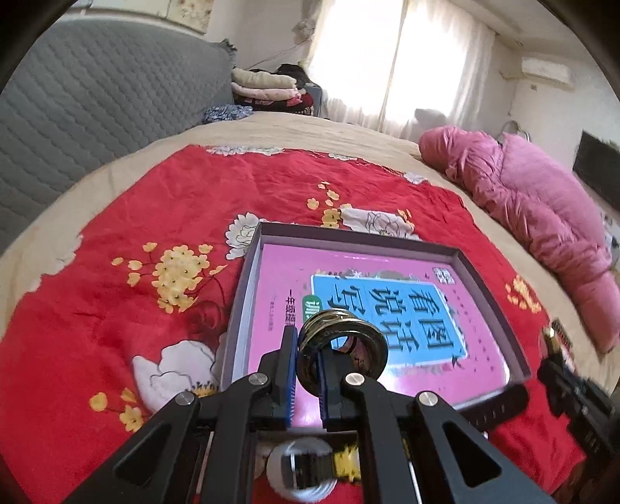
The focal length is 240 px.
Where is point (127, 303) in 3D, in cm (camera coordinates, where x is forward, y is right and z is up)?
(19.5, -18.8, -3.4)

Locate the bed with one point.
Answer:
(310, 128)

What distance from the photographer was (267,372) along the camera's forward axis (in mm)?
84

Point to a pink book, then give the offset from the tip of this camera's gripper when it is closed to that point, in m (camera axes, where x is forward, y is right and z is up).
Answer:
(286,271), offset (0.138, -0.023, 0.035)

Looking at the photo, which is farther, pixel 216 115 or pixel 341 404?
pixel 216 115

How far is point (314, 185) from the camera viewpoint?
0.428 meters

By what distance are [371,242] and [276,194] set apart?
0.184m

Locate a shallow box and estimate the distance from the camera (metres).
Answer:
(248,287), 0.225 metres

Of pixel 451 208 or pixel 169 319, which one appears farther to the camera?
pixel 451 208

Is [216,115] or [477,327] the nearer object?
[477,327]

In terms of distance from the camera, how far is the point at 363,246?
0.311 metres

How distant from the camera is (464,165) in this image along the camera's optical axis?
0.736m

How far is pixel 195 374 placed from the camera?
158 mm

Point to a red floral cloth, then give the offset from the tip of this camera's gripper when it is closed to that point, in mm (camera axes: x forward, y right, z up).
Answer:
[116, 240], offset (106, -251, 75)

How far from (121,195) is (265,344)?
0.387m

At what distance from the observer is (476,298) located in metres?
0.271

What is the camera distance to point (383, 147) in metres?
1.040

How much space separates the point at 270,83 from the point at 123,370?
1928 millimetres

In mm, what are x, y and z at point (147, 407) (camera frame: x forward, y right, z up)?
(122, -116, -99)

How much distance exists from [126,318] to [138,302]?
0.024 meters

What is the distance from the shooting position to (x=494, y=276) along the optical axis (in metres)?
0.350
